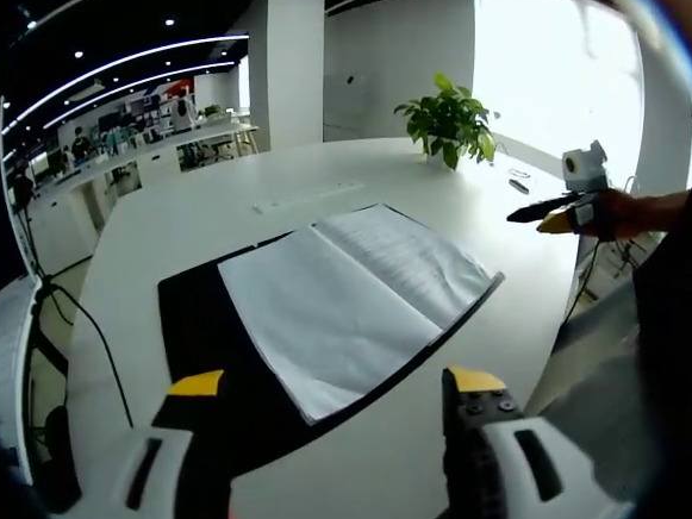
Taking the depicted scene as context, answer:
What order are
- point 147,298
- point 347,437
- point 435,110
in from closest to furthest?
1. point 347,437
2. point 147,298
3. point 435,110

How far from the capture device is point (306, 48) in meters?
2.10

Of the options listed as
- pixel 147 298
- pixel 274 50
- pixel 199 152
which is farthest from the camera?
pixel 199 152

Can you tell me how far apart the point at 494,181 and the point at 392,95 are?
2329 millimetres

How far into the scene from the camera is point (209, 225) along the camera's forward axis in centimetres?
47.8

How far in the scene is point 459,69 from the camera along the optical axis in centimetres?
183.0

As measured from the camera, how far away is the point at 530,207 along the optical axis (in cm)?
30.5

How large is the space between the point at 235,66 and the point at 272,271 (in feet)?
24.35

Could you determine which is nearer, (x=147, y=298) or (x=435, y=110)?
(x=147, y=298)

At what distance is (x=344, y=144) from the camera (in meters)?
1.16

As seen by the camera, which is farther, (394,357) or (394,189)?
(394,189)

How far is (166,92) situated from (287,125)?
4768 mm

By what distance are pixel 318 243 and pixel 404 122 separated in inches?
109.16

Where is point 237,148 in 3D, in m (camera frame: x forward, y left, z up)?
(3.201, 1.582, 1.649)

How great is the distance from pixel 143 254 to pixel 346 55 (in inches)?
142.70

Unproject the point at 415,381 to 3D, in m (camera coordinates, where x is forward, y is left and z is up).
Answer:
(0.234, -0.073, -0.127)

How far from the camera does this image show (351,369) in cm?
24.1

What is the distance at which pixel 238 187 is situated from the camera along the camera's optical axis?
2.151 ft

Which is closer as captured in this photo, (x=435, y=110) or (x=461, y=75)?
(x=435, y=110)

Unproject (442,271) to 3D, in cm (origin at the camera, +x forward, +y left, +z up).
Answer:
(36.1, -14.6, -1.9)

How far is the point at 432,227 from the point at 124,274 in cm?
62.3

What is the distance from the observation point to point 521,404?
0.640 ft

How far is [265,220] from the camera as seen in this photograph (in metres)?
0.49
